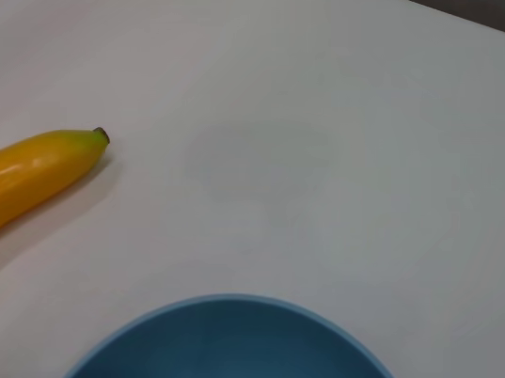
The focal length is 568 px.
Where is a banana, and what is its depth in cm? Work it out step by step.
Pixel: (26, 175)
Endpoints: (9, 146), (44, 201)
Apparent span = sqrt((44 - 9)^2 + (201 - 146)^2) = 65 px
Real span: about 3.9 cm
Distance from the camera = focal length * real span / apparent span = 568 * 3.9 / 65 = 34.1 cm
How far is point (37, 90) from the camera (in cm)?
42.3
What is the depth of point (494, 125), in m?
0.408
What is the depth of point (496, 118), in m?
0.413
